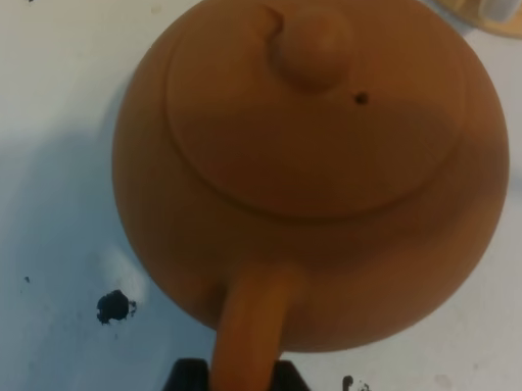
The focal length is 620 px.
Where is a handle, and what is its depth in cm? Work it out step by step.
Position in the image: (501, 0)
Edge pixels: (480, 2), (521, 2)
Apparent size = 521 − 480 = 41 px
Real size ≈ 1.1 cm
Distance = focal length × real size ÷ apparent size = 620 × 1.1 ÷ 41 = 16.6 cm
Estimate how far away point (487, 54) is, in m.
0.184
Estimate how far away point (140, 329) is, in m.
0.177
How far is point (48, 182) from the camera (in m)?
0.189
